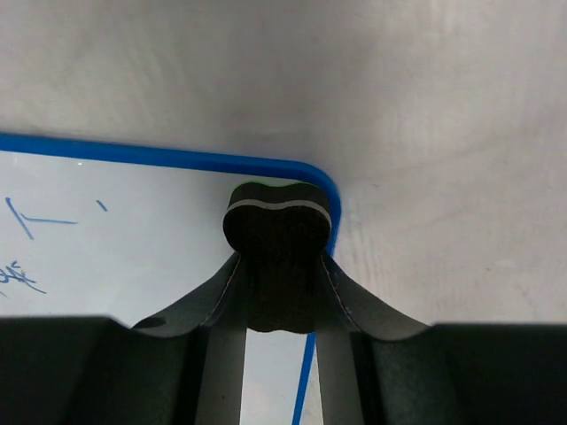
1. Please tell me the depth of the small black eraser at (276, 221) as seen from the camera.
~0.130 metres
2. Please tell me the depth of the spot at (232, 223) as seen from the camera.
~0.132 metres
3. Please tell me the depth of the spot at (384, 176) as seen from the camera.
~0.134 metres
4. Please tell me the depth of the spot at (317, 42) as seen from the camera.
~0.108 metres
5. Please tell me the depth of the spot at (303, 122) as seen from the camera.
~0.125 metres
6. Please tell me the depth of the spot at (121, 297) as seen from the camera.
~0.195 metres
